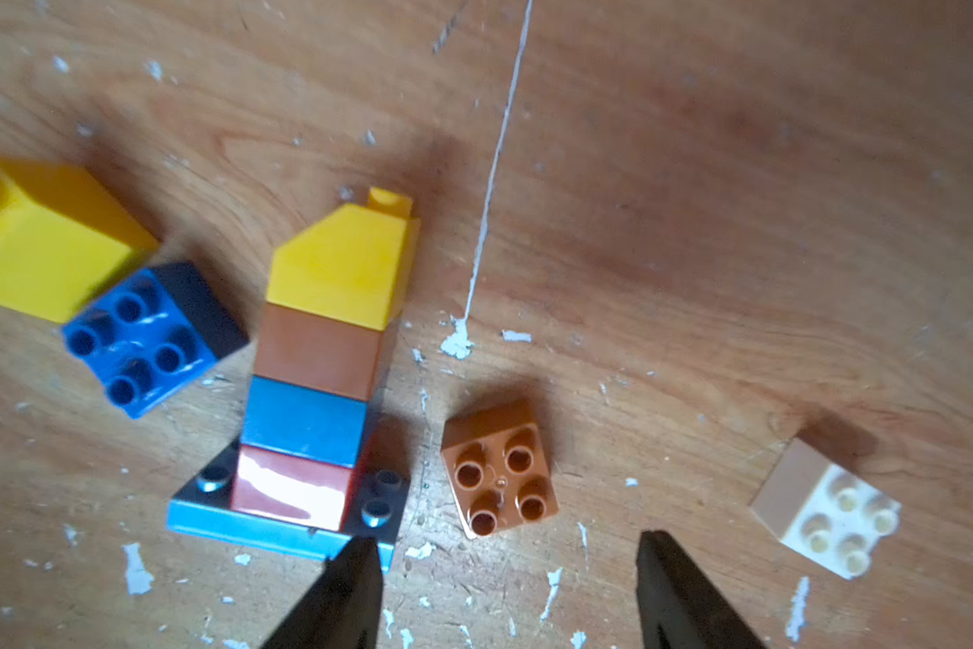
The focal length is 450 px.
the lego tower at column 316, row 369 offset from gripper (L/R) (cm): left: 5.4
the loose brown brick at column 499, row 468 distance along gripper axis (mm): 44
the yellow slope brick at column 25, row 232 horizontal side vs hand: left
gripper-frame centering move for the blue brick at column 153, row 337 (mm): left: 106; up: 21
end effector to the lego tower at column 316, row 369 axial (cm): 4.0
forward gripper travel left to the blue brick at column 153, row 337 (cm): 5.0
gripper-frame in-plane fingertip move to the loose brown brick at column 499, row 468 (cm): left: 0.4; down: 2.1
